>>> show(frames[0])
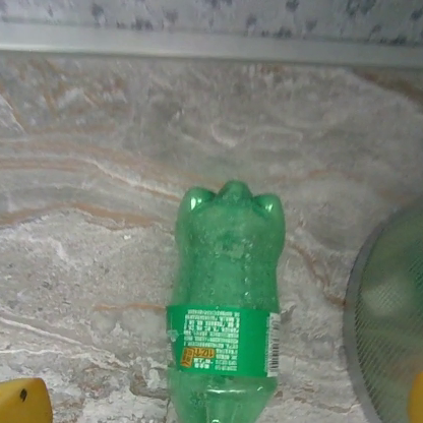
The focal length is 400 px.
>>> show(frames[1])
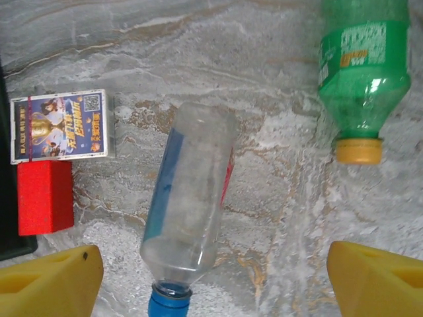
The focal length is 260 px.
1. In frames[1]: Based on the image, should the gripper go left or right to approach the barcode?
Left.
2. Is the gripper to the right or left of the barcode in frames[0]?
Left.
